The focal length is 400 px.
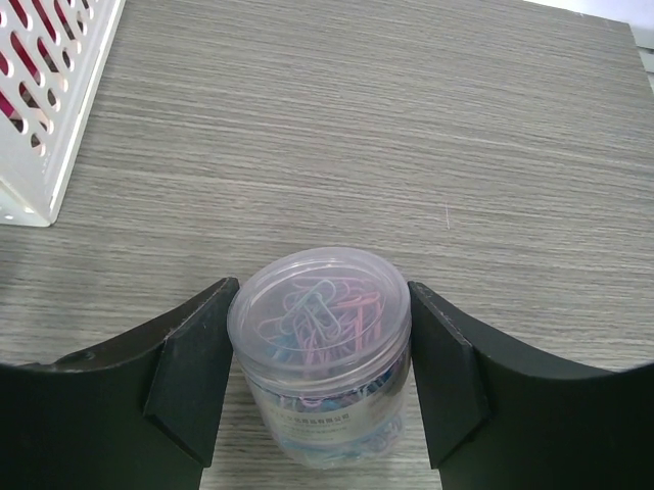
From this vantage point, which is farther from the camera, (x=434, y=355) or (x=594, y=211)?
(x=594, y=211)

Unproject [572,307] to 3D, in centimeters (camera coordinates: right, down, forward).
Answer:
(13.1, 3.4, 21.3)

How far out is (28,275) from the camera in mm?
170

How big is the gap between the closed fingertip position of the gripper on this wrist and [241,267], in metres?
0.055

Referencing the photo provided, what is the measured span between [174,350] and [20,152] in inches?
4.78

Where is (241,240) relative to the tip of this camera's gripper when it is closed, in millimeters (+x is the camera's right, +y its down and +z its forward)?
(-39, -20, 44)

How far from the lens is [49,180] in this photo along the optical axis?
173 millimetres

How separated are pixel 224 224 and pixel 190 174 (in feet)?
0.108

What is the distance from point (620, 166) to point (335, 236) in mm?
205

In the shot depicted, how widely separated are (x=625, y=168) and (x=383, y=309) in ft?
0.786

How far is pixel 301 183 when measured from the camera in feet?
0.697

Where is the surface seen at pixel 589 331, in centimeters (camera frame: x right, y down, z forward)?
(13.8, 4.6, 20.9)

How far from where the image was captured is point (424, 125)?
0.245 metres

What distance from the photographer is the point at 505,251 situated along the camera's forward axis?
0.719 ft

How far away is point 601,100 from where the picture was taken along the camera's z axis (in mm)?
286

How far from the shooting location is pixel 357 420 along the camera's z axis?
119mm

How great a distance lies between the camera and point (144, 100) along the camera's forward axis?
0.705 ft

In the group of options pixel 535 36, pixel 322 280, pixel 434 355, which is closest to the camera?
pixel 434 355

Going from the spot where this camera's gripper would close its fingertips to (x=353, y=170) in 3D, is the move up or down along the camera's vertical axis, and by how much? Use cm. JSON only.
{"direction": "up", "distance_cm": 5.9}

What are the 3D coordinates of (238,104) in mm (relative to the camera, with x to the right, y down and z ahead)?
(-51, -79, 225)

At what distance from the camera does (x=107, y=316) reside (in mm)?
169

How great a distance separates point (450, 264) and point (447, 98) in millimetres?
116

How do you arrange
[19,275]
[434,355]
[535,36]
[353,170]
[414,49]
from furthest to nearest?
[535,36], [414,49], [353,170], [19,275], [434,355]

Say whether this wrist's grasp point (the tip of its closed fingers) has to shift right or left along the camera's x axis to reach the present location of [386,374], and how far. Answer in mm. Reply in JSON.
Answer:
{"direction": "right", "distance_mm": 20}

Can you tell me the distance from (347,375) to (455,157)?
17.1cm

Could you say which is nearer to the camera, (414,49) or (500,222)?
(500,222)

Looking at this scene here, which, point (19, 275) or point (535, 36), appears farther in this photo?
point (535, 36)
